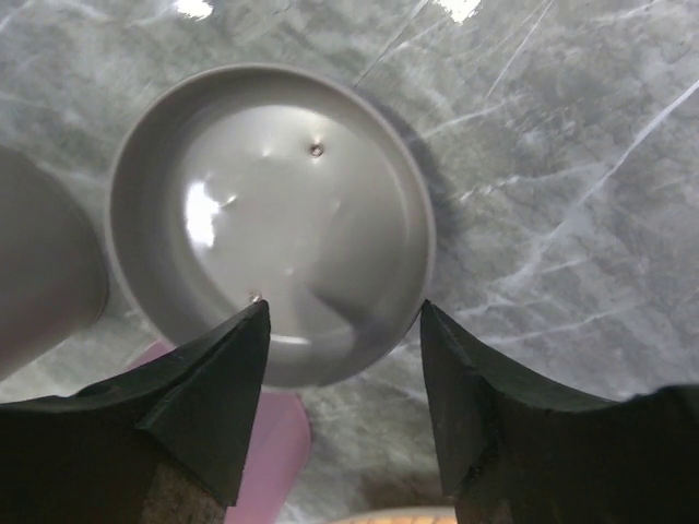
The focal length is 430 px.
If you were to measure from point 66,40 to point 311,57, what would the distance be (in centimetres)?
10.4

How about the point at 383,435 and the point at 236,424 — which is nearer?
the point at 236,424

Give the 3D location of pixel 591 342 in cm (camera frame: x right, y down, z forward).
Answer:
(8.7, 3.1, 15.8)

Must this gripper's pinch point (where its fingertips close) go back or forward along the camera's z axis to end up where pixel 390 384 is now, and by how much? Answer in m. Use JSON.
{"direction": "forward", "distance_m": 0.044}

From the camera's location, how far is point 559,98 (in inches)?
5.08

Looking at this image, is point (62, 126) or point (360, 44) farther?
point (62, 126)

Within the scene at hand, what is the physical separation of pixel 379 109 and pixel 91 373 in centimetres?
23.2

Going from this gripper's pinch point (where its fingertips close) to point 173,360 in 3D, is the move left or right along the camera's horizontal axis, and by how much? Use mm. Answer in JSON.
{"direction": "left", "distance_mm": 35}

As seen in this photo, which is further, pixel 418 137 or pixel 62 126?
pixel 62 126

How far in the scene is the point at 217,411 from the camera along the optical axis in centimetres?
9.7

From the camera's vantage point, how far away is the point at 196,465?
85mm

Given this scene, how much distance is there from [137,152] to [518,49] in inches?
4.97

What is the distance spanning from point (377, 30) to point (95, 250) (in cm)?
16.5

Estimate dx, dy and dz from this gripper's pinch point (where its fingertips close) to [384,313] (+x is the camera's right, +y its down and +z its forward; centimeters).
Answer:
(1.6, 0.2, 1.1)

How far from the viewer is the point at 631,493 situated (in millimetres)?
38

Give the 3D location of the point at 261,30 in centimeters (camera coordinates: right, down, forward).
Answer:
(-3.3, -7.8, 14.5)

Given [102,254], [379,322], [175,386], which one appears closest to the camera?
[175,386]

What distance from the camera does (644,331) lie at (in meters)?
0.151

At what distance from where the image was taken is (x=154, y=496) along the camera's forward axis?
2.79 inches

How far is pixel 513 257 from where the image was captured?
153mm

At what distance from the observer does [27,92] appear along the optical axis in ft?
0.600

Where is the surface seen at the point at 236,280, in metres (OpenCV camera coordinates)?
(-0.049, 0.008, 0.172)

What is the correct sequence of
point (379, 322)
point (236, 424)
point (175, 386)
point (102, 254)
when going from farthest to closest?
point (102, 254)
point (379, 322)
point (236, 424)
point (175, 386)

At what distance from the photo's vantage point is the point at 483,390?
2.98 inches

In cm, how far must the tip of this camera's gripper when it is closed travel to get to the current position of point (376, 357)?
2.1

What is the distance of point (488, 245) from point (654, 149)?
5.7 centimetres

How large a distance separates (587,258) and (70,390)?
11.76 inches
